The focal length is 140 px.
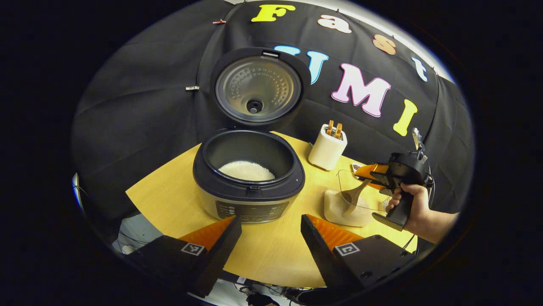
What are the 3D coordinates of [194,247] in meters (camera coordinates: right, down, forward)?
(-0.055, 0.075, 0.063)

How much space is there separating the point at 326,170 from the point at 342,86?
22.66 inches

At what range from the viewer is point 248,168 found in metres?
0.37

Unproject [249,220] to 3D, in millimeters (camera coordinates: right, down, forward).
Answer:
(-47, 157, 253)

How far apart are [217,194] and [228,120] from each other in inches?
9.06

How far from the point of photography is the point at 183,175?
0.34 m

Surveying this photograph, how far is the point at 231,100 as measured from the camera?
0.30 m

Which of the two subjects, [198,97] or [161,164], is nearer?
[161,164]

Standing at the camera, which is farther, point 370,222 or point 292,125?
point 292,125

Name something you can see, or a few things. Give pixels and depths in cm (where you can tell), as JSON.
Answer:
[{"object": "white toaster", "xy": [327, 148], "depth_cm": 50.1}, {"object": "rice cooker", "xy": [249, 178]}, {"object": "wooden spoon", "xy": [354, 195], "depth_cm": 31.0}]

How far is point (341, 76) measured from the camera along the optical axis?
0.60 meters

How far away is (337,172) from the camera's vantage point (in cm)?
55.4

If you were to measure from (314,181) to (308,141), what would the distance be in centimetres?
42.4

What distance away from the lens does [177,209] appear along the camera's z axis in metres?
0.25

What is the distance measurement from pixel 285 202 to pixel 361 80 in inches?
34.40

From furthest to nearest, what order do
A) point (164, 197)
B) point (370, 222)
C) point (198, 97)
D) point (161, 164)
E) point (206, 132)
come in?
point (206, 132)
point (198, 97)
point (161, 164)
point (370, 222)
point (164, 197)

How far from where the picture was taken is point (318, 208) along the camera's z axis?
14.20 inches

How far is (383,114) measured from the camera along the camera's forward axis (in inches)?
24.20
